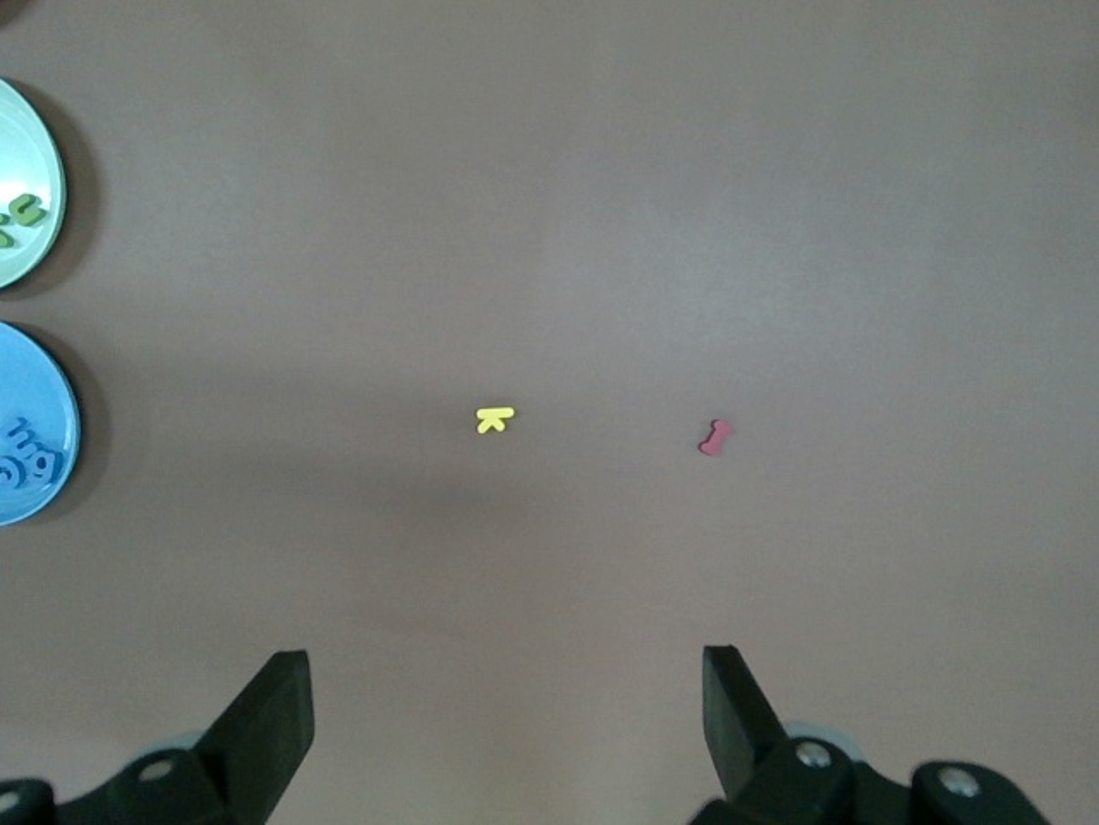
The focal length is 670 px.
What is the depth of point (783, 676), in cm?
62.7
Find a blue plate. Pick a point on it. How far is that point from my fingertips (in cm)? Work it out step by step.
Where the fingertips would meet: pixel (509, 657), depth ≈ 16.4 cm
Blue plate: pixel (40, 416), depth ≈ 62.2 cm
Forward = object depth - fingertip depth = 62.2 - 16.4 = 45.8 cm
Right of the fingertips ≈ -47.4 cm
Down from the fingertips ≈ -5.8 cm
Total distance = √(forward² + right² + down²) = √(45.8² + (-47.4)² + (-5.8)²) = 66.2 cm
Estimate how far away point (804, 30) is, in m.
0.553
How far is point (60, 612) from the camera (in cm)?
65.5
